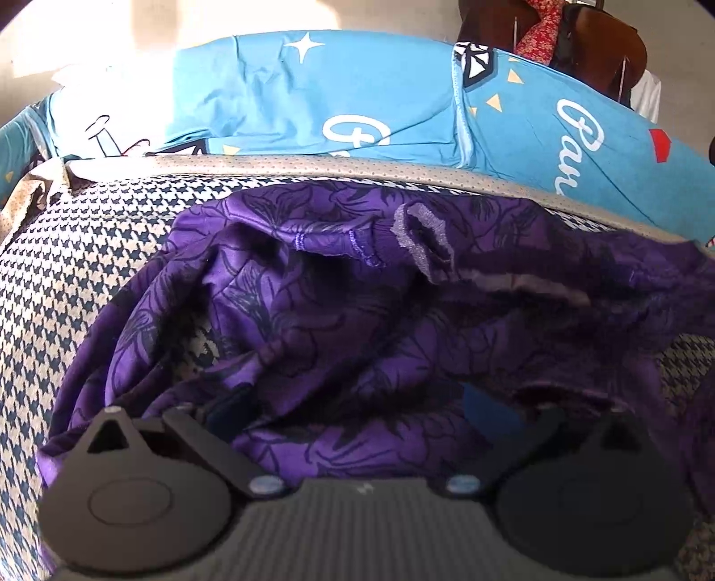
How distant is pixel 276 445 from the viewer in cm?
14.0

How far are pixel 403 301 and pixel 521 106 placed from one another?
310 mm

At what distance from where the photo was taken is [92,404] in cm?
15.4

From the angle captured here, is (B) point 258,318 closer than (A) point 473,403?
No

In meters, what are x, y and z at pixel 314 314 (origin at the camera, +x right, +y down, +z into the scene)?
(-0.028, 0.004, 0.189)

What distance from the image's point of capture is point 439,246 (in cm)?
21.2

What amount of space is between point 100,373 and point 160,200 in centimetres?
22.9

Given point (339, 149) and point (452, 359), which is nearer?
point (452, 359)

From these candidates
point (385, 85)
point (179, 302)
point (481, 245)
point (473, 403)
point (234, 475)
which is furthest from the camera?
point (385, 85)

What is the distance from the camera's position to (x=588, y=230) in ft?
1.104

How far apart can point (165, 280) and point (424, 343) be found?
172 mm

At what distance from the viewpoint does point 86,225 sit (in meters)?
0.274

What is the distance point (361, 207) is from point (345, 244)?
0.101 feet

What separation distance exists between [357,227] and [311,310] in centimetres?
6.1

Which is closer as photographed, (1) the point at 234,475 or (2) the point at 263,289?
(1) the point at 234,475

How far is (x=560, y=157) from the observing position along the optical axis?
34.8 cm

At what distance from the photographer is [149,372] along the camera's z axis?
0.179 m

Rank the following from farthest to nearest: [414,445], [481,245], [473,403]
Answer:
[481,245], [414,445], [473,403]

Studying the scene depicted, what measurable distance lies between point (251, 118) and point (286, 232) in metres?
0.236

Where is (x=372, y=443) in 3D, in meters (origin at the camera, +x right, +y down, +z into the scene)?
(0.004, 0.064, 0.148)

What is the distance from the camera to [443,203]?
0.226m

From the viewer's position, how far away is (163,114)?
13.06 inches

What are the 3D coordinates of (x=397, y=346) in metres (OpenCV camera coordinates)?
(0.020, 0.023, 0.201)
